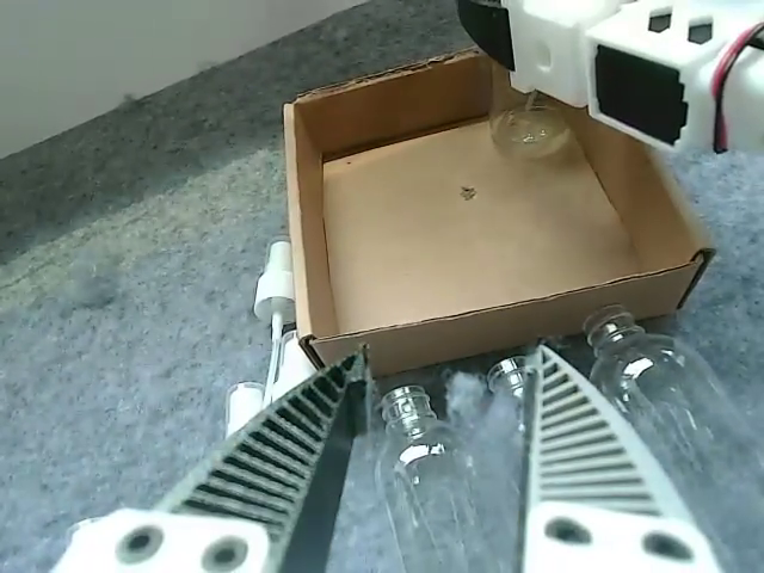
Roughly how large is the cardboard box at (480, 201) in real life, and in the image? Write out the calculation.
True span ≈ 15.2 cm
Edges: (292, 242), (661, 162)
Apparent span = √((661 − 292)² + (242 − 162)²) = 378 px
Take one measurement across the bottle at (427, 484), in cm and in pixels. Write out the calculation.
True span ≈ 3.5 cm
Edges: (385, 496), (473, 473)
Apparent span = √((473 − 385)² + (496 − 473)²) = 91 px
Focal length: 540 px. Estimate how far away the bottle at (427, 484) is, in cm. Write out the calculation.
Distance from the camera = focal length × true span / apparent span = 540 × 3.5 / 91 = 20.8 cm
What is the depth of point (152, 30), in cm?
37.0
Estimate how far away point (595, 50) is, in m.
0.158
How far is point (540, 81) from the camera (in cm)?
18.9
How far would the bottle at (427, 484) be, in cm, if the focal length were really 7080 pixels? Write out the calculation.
Distance from the camera = focal length × true span / apparent span = 7080 × 3.5 / 91 = 272.3 cm
